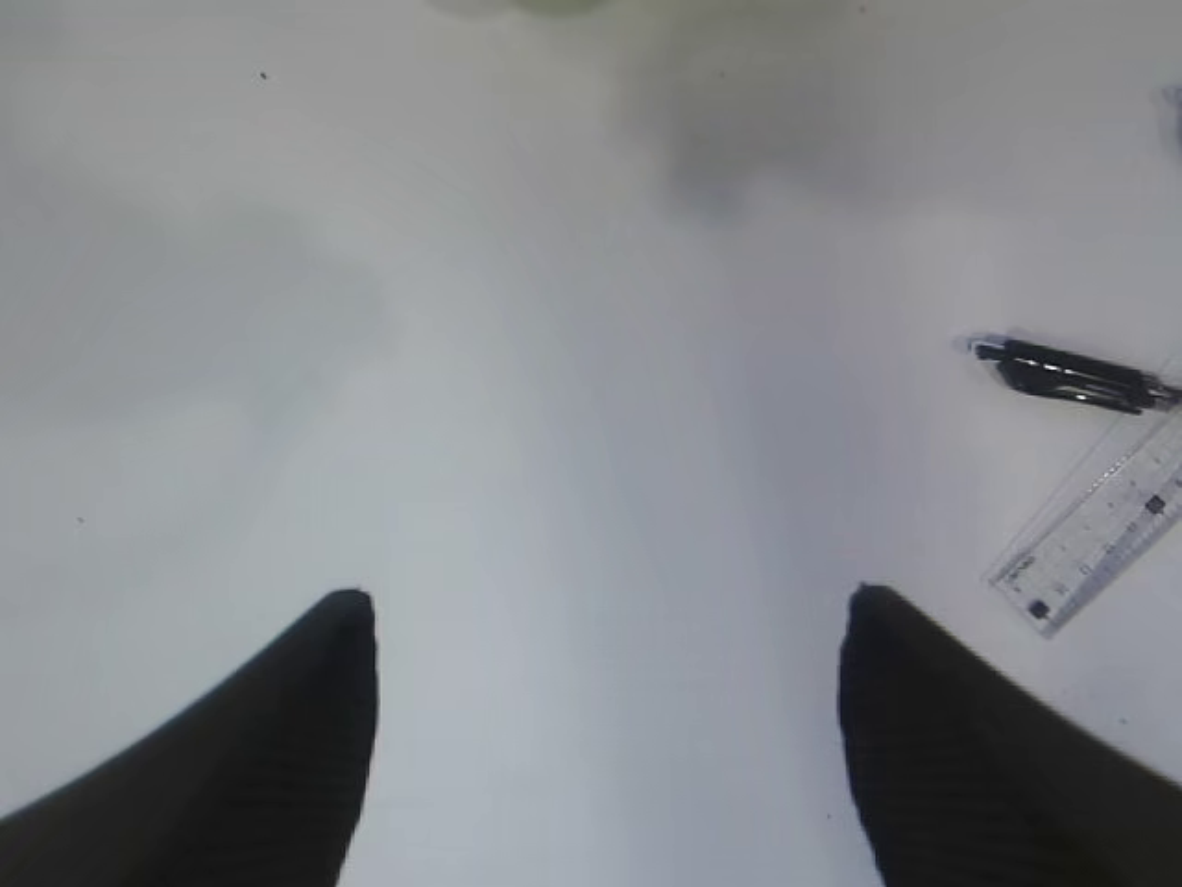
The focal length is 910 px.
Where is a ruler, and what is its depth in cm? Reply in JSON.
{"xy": [1061, 568], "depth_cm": 30.5}
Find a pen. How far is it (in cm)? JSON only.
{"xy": [1040, 370], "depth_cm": 29.6}
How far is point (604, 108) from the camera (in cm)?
29.6
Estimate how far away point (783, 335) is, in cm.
30.0
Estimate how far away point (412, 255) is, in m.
0.299
